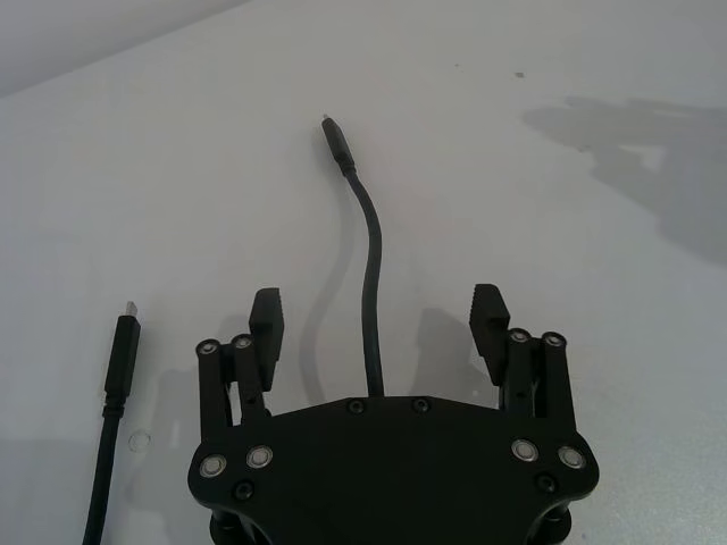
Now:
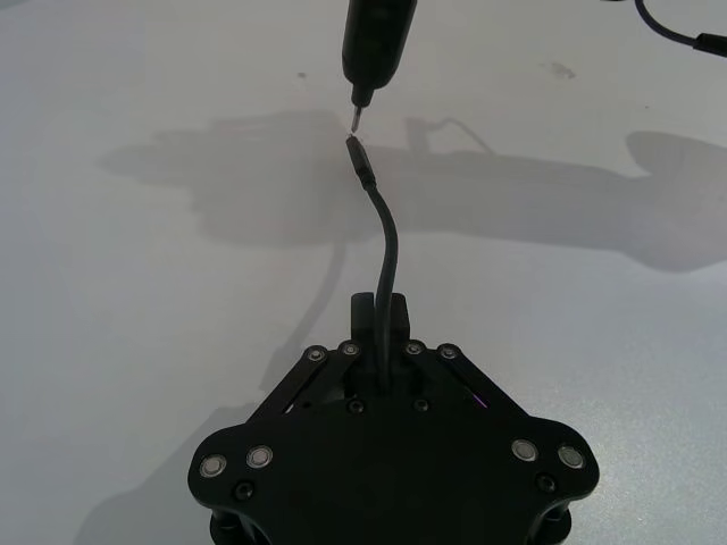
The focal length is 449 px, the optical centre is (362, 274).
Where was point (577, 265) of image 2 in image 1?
out of view
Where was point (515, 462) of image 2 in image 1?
on the gripper
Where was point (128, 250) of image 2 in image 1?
[324, 237]
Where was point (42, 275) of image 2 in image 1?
[247, 251]
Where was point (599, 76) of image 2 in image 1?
out of view
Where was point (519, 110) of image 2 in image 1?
out of view
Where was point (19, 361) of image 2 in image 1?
[222, 328]
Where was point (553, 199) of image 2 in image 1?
out of view
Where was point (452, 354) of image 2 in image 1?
on the gripper
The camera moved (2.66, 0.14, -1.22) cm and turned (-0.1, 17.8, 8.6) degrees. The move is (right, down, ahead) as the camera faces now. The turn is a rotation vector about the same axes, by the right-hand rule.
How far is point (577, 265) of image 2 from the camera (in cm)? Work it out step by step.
In image 1: out of view, so can't triangulate
Depth by eye ≈ 23.8 cm
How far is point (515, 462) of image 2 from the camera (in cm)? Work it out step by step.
In image 1: it moves with the camera, so can't triangulate
Depth by eye ≈ 9.9 cm
